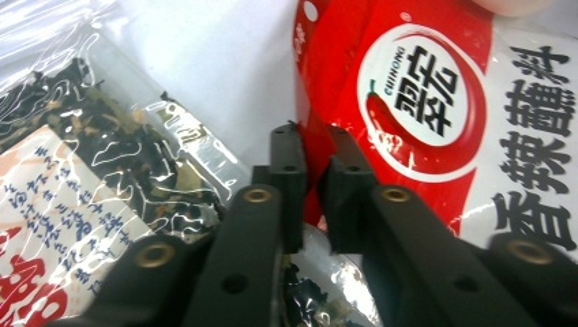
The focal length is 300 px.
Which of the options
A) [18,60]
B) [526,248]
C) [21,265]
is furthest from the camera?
[18,60]

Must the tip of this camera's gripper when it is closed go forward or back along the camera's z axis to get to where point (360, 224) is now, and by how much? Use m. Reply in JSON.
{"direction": "back", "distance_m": 0.026}

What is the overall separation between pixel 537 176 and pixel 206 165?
145 mm

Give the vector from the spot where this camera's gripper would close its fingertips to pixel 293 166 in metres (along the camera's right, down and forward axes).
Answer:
(-0.003, 0.005, -0.024)

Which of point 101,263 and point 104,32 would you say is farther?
point 104,32

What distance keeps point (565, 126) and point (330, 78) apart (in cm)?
12.2

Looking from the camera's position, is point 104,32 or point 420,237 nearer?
point 420,237

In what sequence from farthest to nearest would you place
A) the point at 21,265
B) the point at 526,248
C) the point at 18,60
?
the point at 18,60 > the point at 21,265 > the point at 526,248

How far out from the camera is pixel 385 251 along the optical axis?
0.067m

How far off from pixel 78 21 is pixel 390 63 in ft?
0.469

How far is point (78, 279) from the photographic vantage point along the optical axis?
8.8 cm

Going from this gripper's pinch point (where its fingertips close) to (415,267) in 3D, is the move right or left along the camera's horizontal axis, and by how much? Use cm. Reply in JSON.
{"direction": "right", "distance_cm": 1.8}

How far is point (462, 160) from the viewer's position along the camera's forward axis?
0.132 m

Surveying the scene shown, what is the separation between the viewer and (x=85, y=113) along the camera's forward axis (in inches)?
4.29

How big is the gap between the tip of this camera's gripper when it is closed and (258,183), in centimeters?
2.8

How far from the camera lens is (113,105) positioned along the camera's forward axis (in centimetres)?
11.2

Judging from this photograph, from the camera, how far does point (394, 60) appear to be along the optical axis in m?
0.135

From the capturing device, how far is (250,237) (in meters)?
0.062

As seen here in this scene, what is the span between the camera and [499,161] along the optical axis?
0.440 feet

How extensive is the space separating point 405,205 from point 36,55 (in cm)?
14.9

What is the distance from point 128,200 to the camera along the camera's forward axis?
98 millimetres

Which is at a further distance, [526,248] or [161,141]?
[161,141]

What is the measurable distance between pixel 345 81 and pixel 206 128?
6.2 cm

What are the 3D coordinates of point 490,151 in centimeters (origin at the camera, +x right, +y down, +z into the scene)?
(9.3, -0.6, 13.5)

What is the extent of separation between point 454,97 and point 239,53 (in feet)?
0.344

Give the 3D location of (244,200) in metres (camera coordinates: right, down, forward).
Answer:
(-0.011, 0.009, 0.074)

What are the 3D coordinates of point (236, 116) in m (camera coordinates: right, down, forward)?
(-0.023, -0.021, 0.129)
